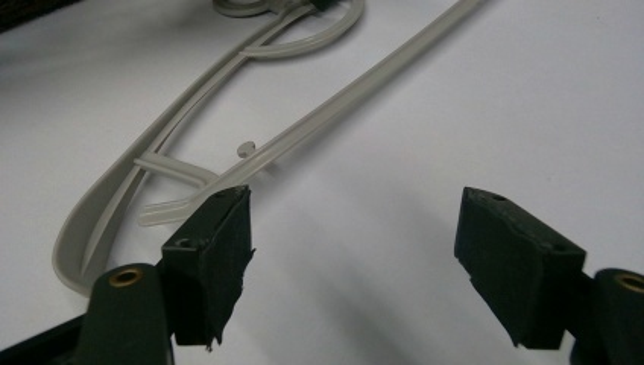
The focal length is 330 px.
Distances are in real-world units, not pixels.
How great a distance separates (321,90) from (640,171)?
0.178 m

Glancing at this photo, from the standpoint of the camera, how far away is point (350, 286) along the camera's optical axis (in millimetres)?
145

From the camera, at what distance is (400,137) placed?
0.190m

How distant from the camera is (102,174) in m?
0.188

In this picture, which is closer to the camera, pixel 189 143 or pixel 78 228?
pixel 78 228

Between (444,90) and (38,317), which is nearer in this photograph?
(38,317)

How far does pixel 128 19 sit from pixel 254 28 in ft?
0.371

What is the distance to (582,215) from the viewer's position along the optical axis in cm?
15.7

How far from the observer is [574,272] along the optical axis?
0.215 feet

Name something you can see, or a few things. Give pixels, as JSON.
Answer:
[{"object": "hanger", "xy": [251, 149]}]

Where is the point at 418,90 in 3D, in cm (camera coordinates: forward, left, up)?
(21.0, -6.2, 5.8)

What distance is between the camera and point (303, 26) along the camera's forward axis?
25.5 centimetres

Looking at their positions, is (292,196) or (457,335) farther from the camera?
(292,196)

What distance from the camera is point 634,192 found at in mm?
162

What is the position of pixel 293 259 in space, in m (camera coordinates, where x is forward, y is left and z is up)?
(0.153, 0.013, -0.036)

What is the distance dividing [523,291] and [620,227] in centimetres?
12.5

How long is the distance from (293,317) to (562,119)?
0.609 ft

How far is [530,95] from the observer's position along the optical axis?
0.665 feet
